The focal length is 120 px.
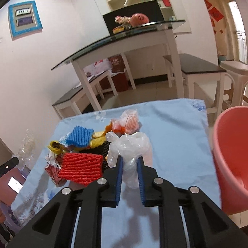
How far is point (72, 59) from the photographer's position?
23.54 inches

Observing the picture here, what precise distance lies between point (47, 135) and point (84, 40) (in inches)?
60.74

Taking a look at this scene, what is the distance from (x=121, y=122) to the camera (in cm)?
26.5

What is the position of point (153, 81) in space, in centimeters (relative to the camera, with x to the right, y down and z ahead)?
(46.8, -69.2, 175.8)

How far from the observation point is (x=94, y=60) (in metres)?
0.625

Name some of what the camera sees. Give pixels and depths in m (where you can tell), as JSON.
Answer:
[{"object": "pink plastic bucket", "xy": [246, 158]}, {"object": "white plastic bag", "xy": [129, 144], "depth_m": 0.129}]

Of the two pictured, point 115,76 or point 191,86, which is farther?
point 115,76

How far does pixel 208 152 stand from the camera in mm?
158

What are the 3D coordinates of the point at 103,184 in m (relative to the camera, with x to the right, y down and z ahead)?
(-0.015, 0.042, 0.075)

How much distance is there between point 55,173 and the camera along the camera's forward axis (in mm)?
219

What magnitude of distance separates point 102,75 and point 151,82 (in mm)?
792

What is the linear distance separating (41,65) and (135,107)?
1.203 meters

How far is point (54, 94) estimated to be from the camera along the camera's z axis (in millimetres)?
1098

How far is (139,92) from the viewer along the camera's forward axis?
1.650 meters

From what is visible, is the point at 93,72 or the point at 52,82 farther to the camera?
the point at 93,72

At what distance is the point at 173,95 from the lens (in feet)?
4.277

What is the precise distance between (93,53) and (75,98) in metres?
0.526

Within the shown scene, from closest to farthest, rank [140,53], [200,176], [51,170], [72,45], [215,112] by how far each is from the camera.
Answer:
[200,176], [51,170], [215,112], [72,45], [140,53]
